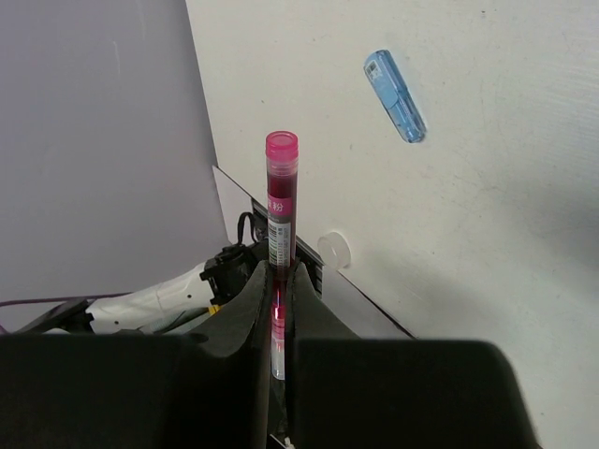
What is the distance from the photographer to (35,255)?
0.736 m

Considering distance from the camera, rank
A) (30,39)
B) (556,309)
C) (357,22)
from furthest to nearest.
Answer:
1. (30,39)
2. (357,22)
3. (556,309)

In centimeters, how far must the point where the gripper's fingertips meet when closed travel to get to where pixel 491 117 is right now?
20.6

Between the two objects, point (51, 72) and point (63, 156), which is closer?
point (51, 72)

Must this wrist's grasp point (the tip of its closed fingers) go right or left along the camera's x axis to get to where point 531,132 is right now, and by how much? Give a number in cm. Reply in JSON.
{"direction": "right", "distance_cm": 16.1}

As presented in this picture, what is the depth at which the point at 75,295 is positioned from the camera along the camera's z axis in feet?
2.701

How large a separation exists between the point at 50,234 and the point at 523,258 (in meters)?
0.814

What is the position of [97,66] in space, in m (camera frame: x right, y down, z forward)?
(-0.361, -0.292, 0.648)

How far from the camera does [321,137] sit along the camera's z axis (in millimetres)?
449

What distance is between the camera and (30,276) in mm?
749

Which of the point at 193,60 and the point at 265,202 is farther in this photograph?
the point at 193,60

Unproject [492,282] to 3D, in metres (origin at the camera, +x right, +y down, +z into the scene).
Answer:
(0.167, 0.046, 0.315)

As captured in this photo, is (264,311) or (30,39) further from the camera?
(30,39)

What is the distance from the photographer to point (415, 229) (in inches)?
14.64

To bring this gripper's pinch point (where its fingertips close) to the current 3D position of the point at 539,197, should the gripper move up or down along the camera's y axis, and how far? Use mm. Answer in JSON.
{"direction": "up", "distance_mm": 39}

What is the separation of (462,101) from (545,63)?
0.061 m

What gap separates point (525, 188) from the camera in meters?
0.260

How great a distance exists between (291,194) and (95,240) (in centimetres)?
81.0

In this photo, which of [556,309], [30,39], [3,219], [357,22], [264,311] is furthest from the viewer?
[3,219]

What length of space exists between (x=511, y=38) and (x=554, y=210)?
117mm

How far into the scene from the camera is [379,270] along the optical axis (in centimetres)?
45.3

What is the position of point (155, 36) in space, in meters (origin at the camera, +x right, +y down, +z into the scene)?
(-0.268, -0.360, 0.676)

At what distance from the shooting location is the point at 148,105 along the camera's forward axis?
0.724m

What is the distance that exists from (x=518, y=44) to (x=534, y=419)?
316 mm

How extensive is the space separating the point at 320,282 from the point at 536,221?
15.09 inches

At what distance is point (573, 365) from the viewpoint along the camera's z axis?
0.279 meters

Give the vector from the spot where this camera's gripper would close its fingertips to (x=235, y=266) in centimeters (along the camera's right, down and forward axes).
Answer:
(-9.8, 4.2, 44.6)
